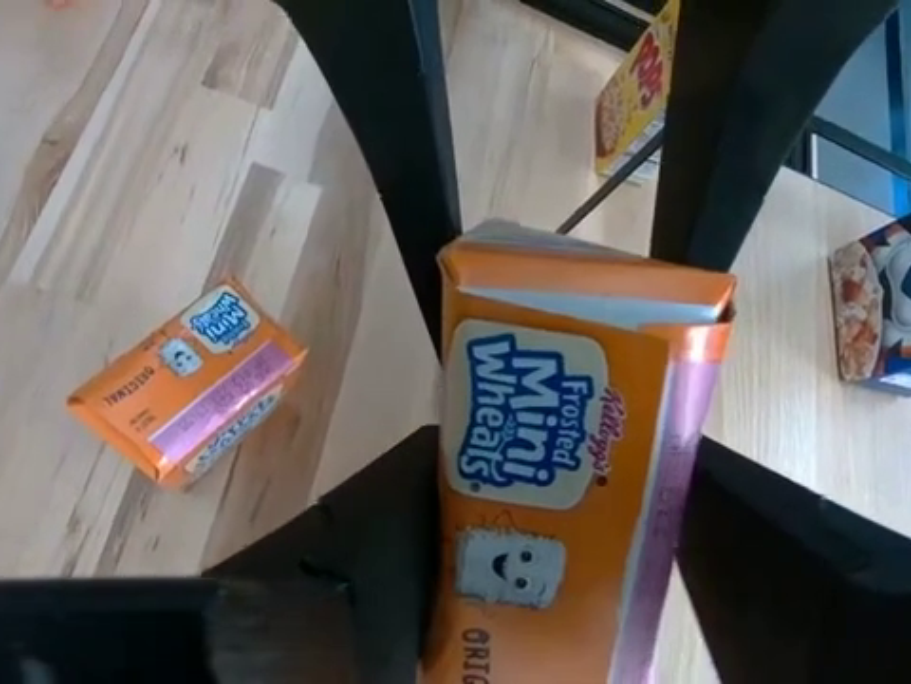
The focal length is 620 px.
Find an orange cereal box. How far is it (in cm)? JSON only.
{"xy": [585, 325], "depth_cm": 7.8}
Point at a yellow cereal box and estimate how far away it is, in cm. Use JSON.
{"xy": [631, 103], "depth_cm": 43.6}
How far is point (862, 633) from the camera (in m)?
0.054
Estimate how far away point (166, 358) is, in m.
0.215
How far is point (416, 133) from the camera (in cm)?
9.3
